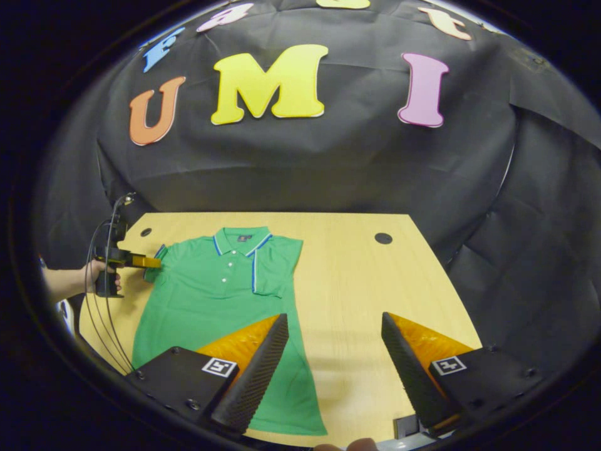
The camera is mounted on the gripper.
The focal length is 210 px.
Prompt: Depth estimate for pixel column 220, row 285, please.
Response: About 42.6 cm.

Prompt: What's the depth of the table @ column 356, row 282 in this frame?
Response: I'd estimate 42.1 cm.

Prompt: Quick one: depth of pixel column 409, row 217?
Response: Around 65.2 cm.

Prompt: 20 cm: is the shirt @ column 212, row 300 farther than that from the camera? Reply YES or NO.
Response: YES

Prompt: I'd like to know the distance between pixel column 426, row 179 and the shirt @ column 212, row 300.
Response: Approximately 74.3 cm.

